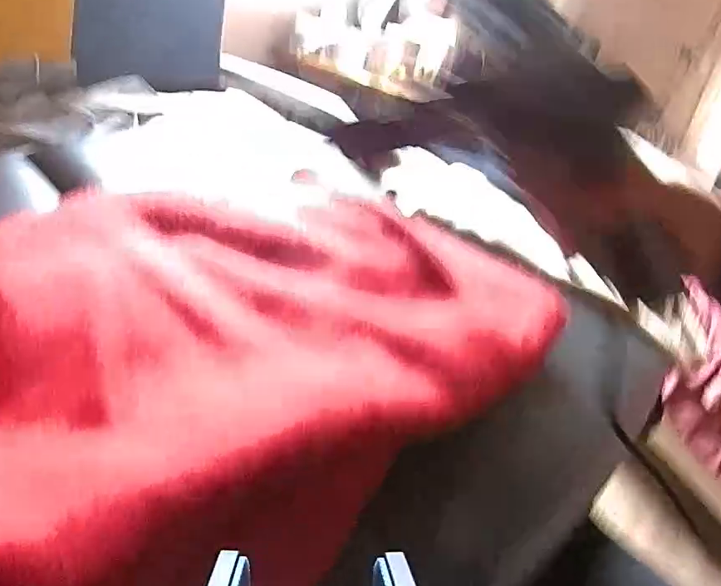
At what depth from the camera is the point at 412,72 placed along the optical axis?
161.1cm

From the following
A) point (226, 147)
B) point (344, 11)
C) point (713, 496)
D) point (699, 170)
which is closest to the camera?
point (226, 147)

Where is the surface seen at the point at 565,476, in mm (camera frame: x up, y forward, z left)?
(-117, 314, -143)

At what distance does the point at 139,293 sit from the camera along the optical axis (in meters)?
0.22

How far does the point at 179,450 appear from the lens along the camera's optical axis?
0.15 meters

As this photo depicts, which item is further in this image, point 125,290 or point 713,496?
point 713,496

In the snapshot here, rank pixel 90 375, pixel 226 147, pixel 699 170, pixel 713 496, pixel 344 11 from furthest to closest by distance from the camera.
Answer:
pixel 699 170
pixel 344 11
pixel 713 496
pixel 226 147
pixel 90 375

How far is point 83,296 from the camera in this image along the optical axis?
0.652 feet

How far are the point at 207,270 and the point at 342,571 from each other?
162 millimetres

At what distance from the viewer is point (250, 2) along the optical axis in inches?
53.94

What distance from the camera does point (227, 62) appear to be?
1.18m

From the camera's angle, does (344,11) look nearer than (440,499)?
No

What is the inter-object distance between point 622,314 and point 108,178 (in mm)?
557

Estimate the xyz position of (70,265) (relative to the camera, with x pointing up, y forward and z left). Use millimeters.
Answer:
(19, 212, 133)

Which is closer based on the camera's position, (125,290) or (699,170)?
(125,290)

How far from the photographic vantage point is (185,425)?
0.16 metres

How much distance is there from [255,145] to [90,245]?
420 millimetres

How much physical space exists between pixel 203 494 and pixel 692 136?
3248 millimetres

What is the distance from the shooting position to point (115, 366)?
0.587 feet

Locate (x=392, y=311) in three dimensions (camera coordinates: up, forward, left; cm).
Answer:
(-1.0, 27.4, -1.7)

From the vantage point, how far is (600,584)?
0.28 metres

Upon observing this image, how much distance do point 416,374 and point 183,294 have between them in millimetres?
114

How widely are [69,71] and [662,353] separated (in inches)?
42.71
